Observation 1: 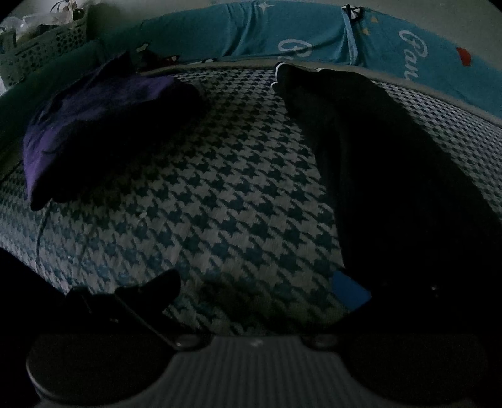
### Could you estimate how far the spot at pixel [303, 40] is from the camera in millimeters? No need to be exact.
413 mm

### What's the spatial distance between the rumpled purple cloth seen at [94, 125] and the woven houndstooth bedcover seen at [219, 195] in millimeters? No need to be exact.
162 mm

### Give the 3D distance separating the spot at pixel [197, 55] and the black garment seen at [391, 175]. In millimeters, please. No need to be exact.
529 mm

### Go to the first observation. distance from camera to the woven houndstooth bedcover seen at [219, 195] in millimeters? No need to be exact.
202 mm

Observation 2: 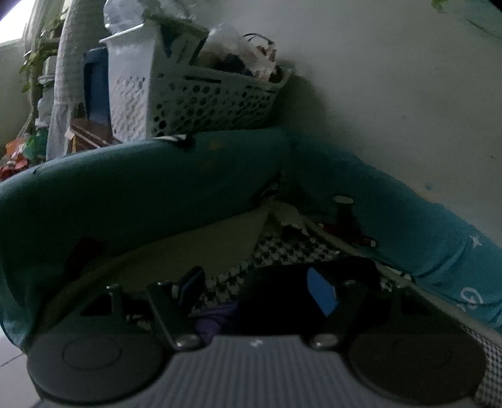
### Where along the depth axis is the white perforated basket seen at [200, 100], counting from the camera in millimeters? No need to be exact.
379 mm

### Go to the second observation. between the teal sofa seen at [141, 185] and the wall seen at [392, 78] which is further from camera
the wall

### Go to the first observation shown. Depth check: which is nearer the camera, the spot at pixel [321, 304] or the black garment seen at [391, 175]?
the spot at pixel [321, 304]

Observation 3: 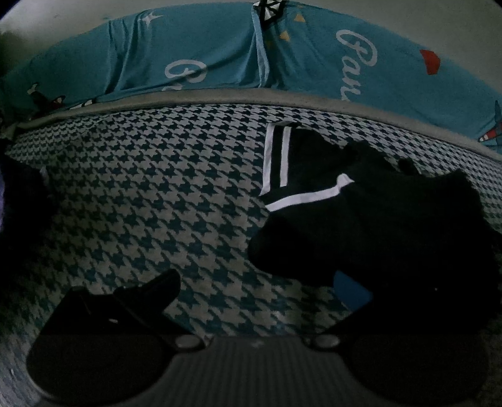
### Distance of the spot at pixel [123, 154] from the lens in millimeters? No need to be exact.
274 mm

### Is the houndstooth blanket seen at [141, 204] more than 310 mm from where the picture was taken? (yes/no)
no

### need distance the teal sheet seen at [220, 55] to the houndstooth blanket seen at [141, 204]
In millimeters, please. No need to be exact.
276 mm

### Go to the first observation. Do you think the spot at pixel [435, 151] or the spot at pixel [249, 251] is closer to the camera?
the spot at pixel [249, 251]

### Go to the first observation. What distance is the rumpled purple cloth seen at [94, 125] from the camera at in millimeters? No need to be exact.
191 mm

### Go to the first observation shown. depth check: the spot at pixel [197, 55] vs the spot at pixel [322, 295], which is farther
the spot at pixel [197, 55]

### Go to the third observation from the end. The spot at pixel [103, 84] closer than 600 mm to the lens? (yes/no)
yes

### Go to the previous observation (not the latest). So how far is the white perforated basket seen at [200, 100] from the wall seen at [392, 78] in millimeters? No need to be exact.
448 mm

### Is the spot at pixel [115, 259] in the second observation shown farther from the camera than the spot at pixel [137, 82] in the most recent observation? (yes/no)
no

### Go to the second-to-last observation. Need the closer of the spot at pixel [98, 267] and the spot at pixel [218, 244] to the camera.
the spot at pixel [98, 267]

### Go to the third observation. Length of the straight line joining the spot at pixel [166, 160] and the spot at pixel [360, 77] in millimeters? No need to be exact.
346 mm

